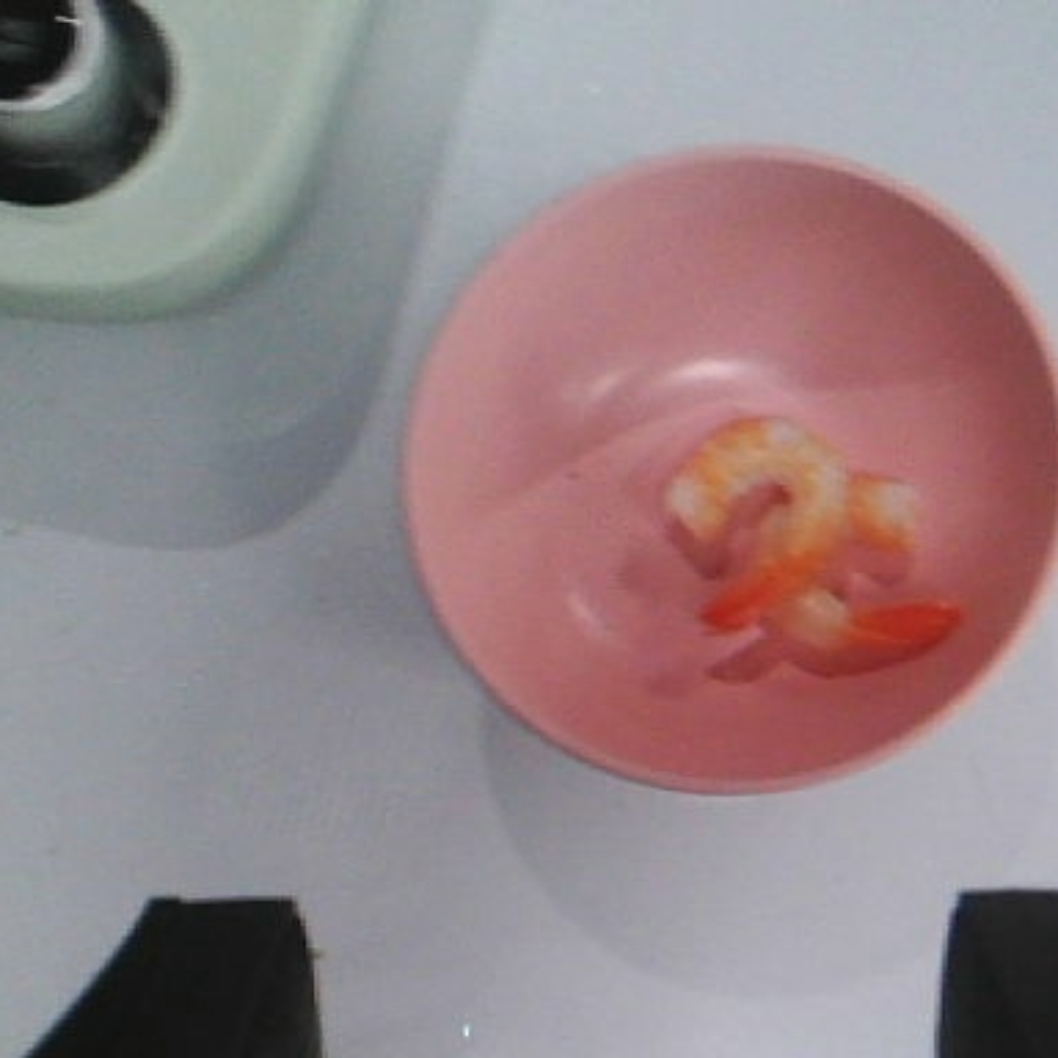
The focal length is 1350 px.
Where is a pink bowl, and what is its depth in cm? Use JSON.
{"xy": [695, 290], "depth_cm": 31.1}
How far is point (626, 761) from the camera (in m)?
0.263
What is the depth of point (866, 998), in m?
0.315
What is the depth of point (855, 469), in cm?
31.8
